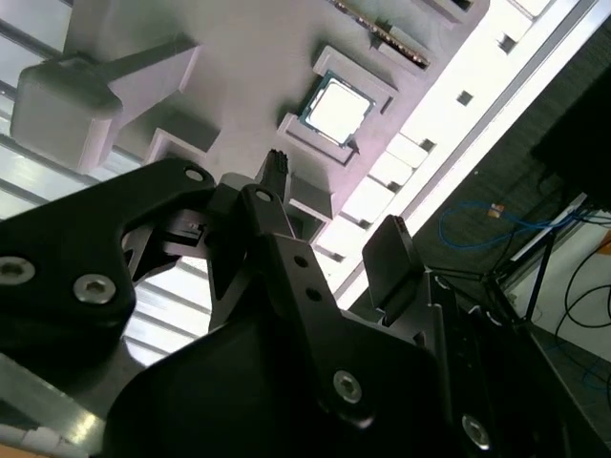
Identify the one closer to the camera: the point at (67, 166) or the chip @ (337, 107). I'd say the point at (67, 166).
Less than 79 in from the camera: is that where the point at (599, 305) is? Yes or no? Yes
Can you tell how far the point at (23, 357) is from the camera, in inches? It's 2.3 in away.
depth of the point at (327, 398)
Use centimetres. Around 6.1 cm.
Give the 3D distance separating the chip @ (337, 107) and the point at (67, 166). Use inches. Around 6.4 in, point to point.
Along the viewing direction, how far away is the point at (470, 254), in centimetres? It's about 136.3 cm away.
